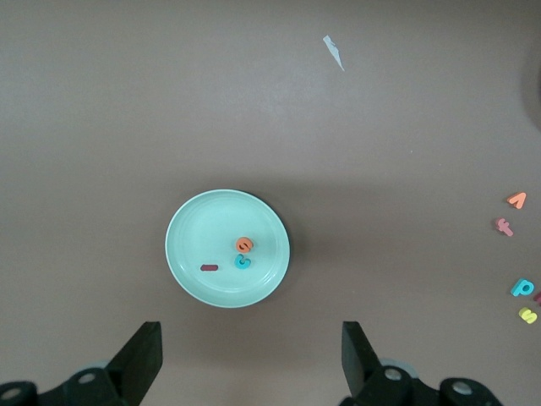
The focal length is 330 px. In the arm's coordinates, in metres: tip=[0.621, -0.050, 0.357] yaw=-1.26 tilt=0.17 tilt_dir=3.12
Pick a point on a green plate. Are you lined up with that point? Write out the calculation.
Green plate: at (205, 228)
Where the gripper would land: (278, 190)
Error right in the picture ≈ -0.119 m
Error up in the picture ≈ -0.060 m
Picture right, in the arm's axes = (cos(yaw), sin(yaw)) = (cos(-1.26), sin(-1.26)) = (0.306, -0.952)
Picture up, in the arm's axes = (-sin(yaw), cos(yaw)) = (0.952, 0.306)
Move = error right × picture right + error up × picture up = -0.119 × (0.306, -0.952) + (-0.060) × (0.952, 0.306) = (-0.094, 0.095) m
Target = tip + move = (0.621, -0.050) + (-0.094, 0.095) = (0.527, 0.045) m
Distance to move = √((-0.094)² + 0.095²) = 0.134 m
Lined up (within 0.02 m)? 0.134 ≥ 0.02, so no
